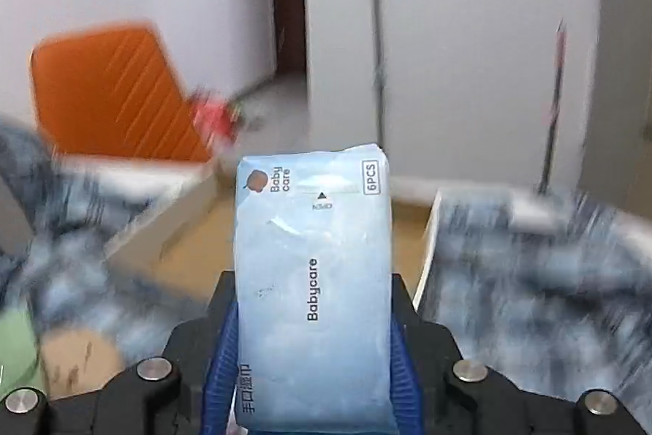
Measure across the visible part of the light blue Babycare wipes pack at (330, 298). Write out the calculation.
True size ~ 3.6 cm
Edge pixels: (237, 301), (389, 297)
Size in the image = sqrt((389 - 237)**2 + (301 - 297)**2) = 152 px
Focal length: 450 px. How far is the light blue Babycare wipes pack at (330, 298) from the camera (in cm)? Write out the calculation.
Distance from the camera = focal length * true size / size in the image = 450 * 3.6 / 152 = 10.7 cm
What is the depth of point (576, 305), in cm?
30.4
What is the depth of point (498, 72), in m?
1.303
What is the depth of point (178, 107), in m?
1.079
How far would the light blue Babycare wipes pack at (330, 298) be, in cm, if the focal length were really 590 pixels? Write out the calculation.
Distance from the camera = focal length * true size / size in the image = 590 * 3.6 / 152 = 14.0 cm
